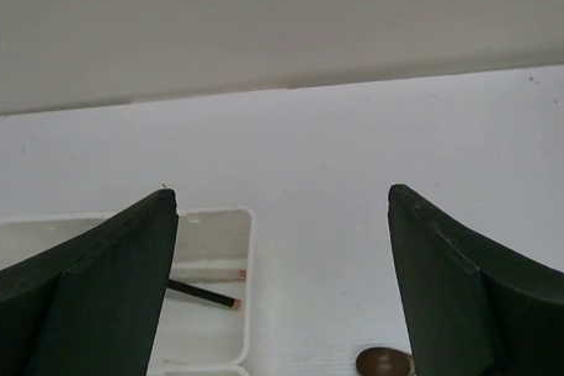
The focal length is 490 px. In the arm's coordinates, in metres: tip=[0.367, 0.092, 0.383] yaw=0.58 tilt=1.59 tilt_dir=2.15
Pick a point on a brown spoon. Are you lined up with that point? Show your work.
Brown spoon: pixel (383, 365)
Spot straight below the gripper: below the image
Error right in the image: about 0.038 m
Error up in the image: about 0.044 m
Image right, in the arm's axes = (cos(yaw), sin(yaw)) = (cos(0.58), sin(0.58)) = (0.836, 0.548)
Image up, in the arm's axes = (-sin(yaw), cos(yaw)) = (-0.548, 0.836)
Move = error right * image right + error up * image up = 0.038 * (0.836, 0.548) + 0.044 * (-0.548, 0.836) = (0.008, 0.058) m
New position = tip + move = (0.367, 0.092) + (0.008, 0.058) = (0.375, 0.150) m
Distance to move = sqrt(0.008^2 + 0.058^2) = 0.059 m
Lined up (within 0.02 m)? 0.059 >= 0.02, so no
